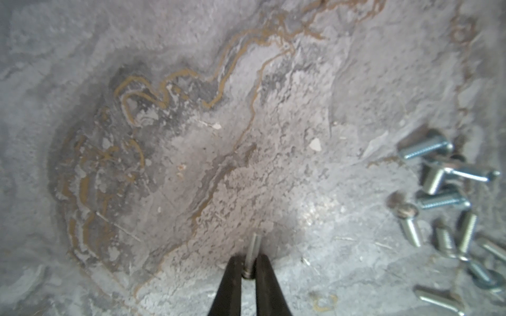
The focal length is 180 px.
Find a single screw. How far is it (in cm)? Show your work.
Pixel: (253, 246)
Endpoints: (245, 278), (257, 233)
Size in the image = sqrt((257 - 245)^2 + (278 - 233)^2) = 47 px
True size: about 2.3 cm
Distance = focal length * true size / size in the image = 180 * 2.3 / 47 = 8.8 cm
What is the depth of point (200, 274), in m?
0.091
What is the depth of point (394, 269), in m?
0.089
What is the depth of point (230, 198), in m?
0.082
